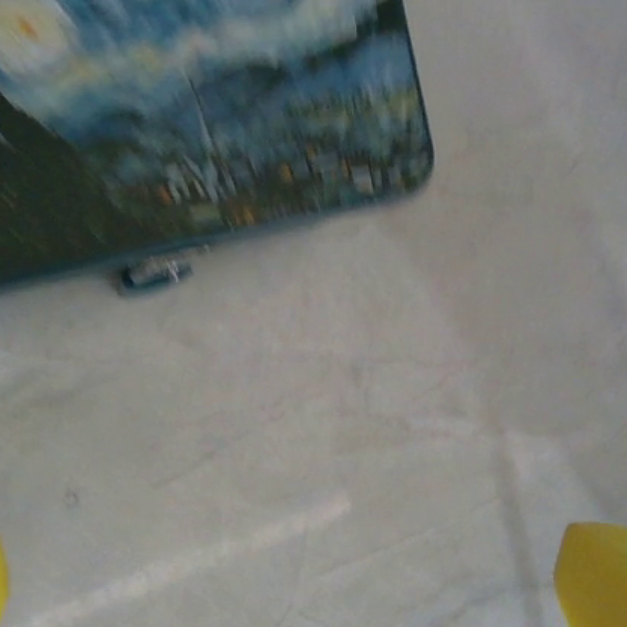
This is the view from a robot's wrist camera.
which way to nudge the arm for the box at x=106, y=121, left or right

Going by the photo, left.

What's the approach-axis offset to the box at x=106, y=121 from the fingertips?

9.3 centimeters along the approach axis.

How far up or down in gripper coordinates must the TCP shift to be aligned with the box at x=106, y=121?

Go 5.5 centimeters up.

